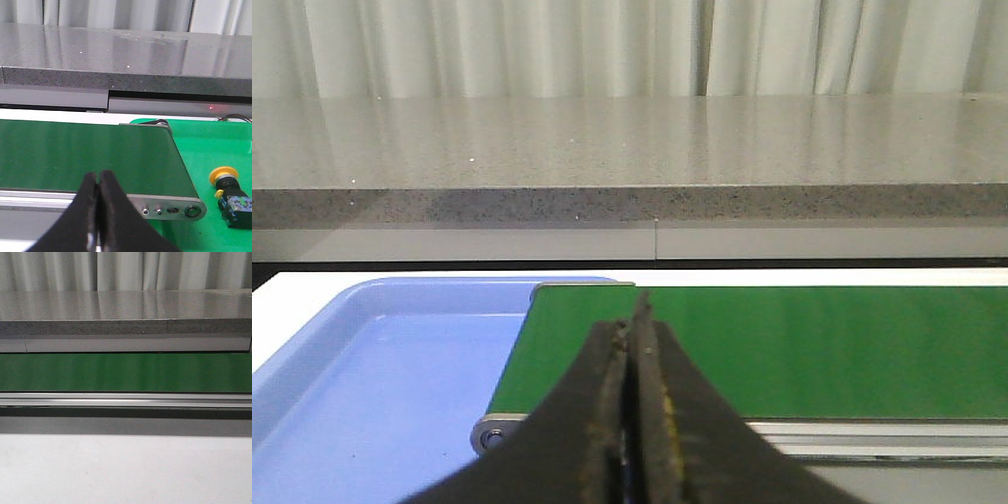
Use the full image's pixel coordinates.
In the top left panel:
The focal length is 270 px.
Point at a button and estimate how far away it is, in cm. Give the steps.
Pixel: (233, 197)
Edge pixels: (220, 167), (248, 229)
Apparent span = sqrt((248 - 220)^2 + (229 - 167)^2) = 68 px
True span ≈ 8.4 cm
Distance from the camera = focal length * true span / apparent span = 270 * 8.4 / 68 = 33.4 cm
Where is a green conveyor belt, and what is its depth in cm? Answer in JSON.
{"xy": [50, 152], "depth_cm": 33.3}
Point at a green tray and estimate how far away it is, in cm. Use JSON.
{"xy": [231, 147], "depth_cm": 49.8}
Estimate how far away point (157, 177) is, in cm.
29.9
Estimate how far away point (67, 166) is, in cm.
31.1
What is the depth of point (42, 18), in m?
1.111
